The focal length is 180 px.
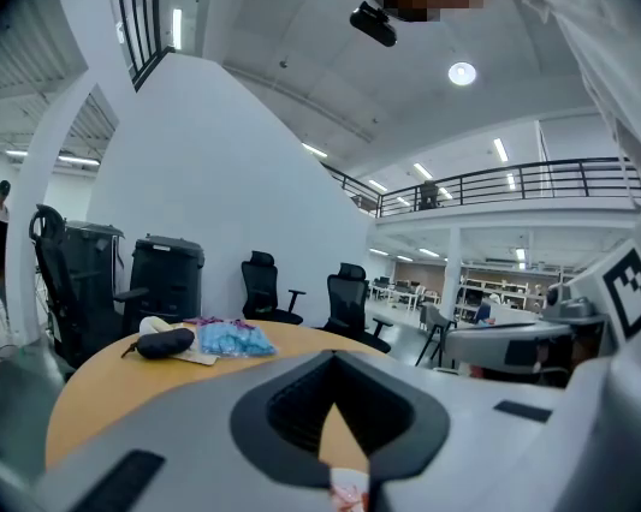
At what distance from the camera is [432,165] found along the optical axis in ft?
13.83

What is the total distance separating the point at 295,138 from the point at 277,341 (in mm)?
2768

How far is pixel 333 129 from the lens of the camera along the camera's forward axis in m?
4.62

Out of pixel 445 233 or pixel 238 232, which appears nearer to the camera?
pixel 238 232

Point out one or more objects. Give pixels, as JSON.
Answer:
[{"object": "shrimp", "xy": [349, 500]}]

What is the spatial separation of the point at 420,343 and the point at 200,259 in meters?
3.45

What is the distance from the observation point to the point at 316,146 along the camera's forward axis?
511.7cm

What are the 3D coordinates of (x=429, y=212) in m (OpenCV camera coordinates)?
(2.519, -1.046, 3.716)

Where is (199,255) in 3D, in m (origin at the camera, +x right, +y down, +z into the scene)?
(-1.017, -0.011, 1.382)

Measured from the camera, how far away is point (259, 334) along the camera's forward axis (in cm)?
62.0

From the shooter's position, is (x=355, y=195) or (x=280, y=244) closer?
(x=280, y=244)

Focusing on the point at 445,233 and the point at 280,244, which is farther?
the point at 445,233

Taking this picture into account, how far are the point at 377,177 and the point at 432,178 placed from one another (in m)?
1.65

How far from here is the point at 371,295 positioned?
5.49 meters

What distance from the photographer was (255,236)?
86.80 inches

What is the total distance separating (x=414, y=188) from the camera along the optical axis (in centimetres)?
429.5

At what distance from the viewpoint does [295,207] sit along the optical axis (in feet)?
8.31

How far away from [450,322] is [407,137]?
15.045ft
